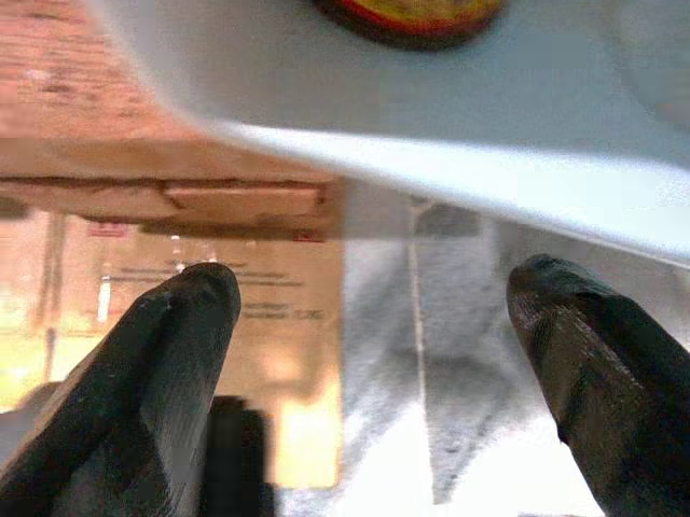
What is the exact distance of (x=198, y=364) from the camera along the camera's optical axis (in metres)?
0.076

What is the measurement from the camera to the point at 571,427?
3.01 inches

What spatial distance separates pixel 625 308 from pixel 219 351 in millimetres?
74

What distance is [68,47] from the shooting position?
180mm

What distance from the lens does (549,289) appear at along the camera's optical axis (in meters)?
0.082

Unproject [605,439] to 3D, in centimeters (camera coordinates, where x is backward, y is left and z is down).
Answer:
(-6.8, -4.0, 2.8)

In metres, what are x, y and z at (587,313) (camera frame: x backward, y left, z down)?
(-0.071, -0.039, 0.009)

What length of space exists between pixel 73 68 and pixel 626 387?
8.48 inches

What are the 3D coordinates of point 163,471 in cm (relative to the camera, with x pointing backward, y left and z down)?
(-6.6, 2.8, 3.2)

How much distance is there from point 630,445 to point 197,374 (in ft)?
0.223

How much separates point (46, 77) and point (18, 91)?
0.012 m

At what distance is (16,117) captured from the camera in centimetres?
17.7

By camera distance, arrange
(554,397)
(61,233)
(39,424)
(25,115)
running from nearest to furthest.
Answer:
(39,424)
(554,397)
(25,115)
(61,233)

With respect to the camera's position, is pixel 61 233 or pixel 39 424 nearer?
pixel 39 424

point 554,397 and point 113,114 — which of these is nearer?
point 554,397

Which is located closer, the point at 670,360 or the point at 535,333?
the point at 670,360

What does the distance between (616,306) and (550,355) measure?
0.053 feet

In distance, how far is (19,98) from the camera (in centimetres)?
17.7

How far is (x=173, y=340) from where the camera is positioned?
0.219ft

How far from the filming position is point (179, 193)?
0.766 ft

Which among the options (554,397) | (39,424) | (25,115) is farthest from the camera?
(25,115)

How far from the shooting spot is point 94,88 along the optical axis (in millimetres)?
180
